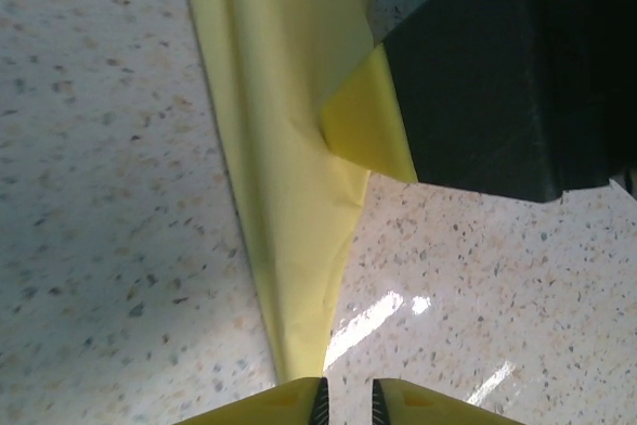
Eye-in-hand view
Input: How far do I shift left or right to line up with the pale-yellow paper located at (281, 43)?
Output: Left: 22 millimetres.
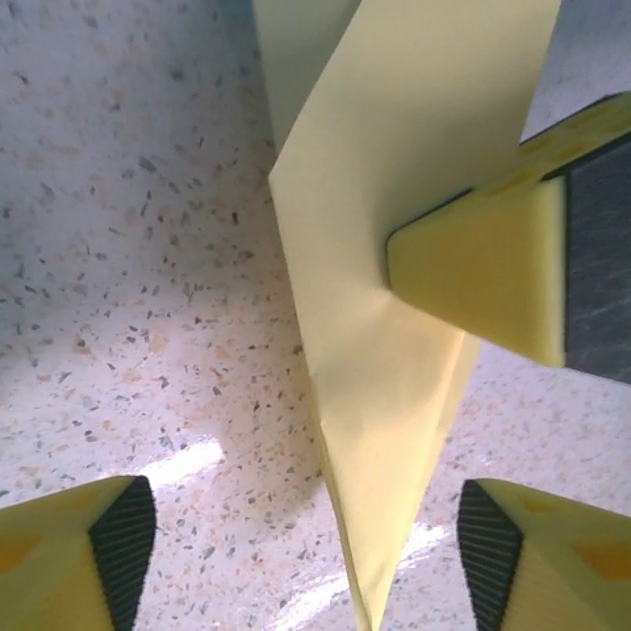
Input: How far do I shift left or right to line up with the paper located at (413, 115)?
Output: Right: 22 millimetres.
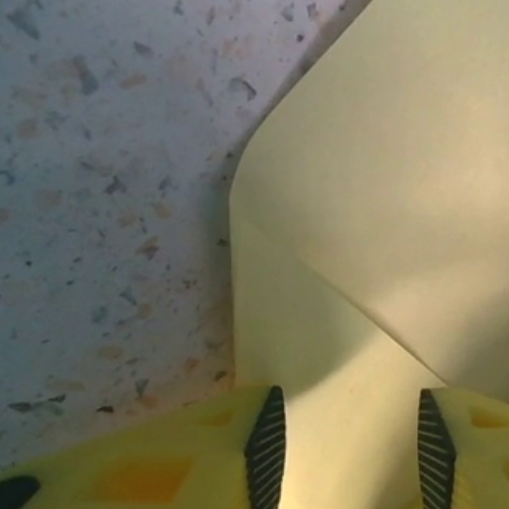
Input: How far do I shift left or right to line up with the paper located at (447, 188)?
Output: Right: 18 millimetres.
